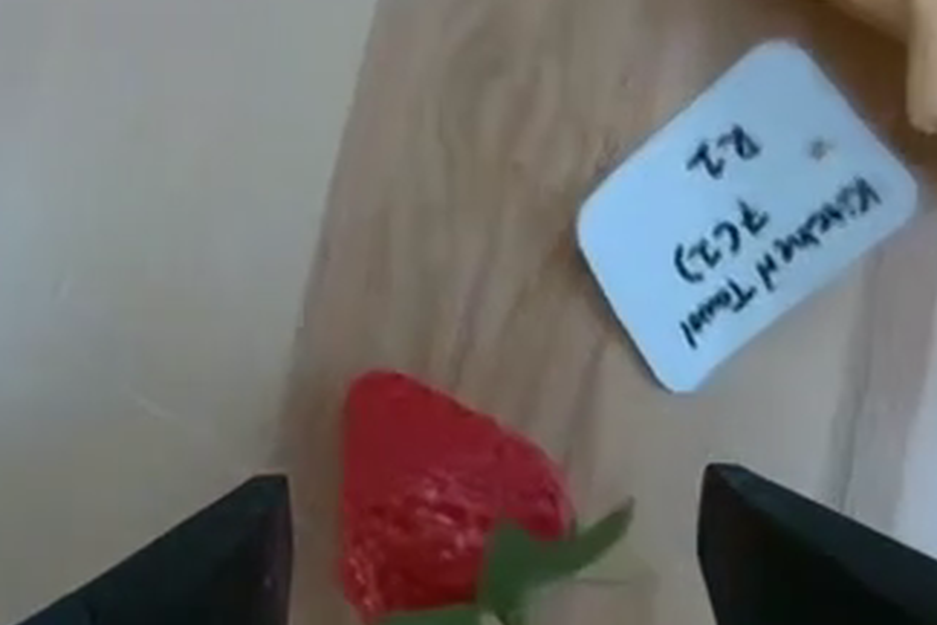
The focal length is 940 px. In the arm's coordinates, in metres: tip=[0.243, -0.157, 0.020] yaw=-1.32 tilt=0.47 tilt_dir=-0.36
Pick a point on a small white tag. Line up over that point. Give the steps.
Small white tag: pixel (759, 195)
Spot straight below the gripper: (486, 510)
Error right in the picture ~ 0.055 m
Error up in the picture ~ 0.045 m
Picture right, in the arm's axes = (cos(yaw), sin(yaw)) = (cos(-1.32), sin(-1.32)) = (0.248, -0.969)
Picture up, in the arm's axes = (-sin(yaw), cos(yaw)) = (0.969, 0.248)
Move = error right * picture right + error up * picture up = 0.055 * (0.248, -0.969) + 0.045 * (0.969, 0.248) = (0.057, -0.042) m
Goal = tip + move = (0.243, -0.157) + (0.057, -0.042) = (0.300, -0.199) m
Distance to move = sqrt(0.057**2 + (-0.042)**2) = 0.071 m
Already lined up (within 0.02 m)? 0.071 >= 0.02, so no
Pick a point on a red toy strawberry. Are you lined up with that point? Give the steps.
Red toy strawberry: pixel (464, 536)
Spot straight below the gripper: (486, 510)
Error right in the picture ~ -0.003 m
Error up in the picture ~ -0.003 m
Picture right, in the arm's axes = (cos(yaw), sin(yaw)) = (cos(-1.32), sin(-1.32)) = (0.248, -0.969)
Picture up, in the arm's axes = (-sin(yaw), cos(yaw)) = (0.969, 0.248)
Move = error right * picture right + error up * picture up = -0.003 * (0.248, -0.969) + (-0.003) * (0.969, 0.248) = (-0.004, 0.002) m
Goal = tip + move = (0.243, -0.157) + (-0.004, 0.002) = (0.239, -0.155) m
Distance to move = sqrt((-0.004)**2 + 0.002**2) = 0.004 m
Lined up (within 0.02 m)? 0.004 < 0.02, so yes
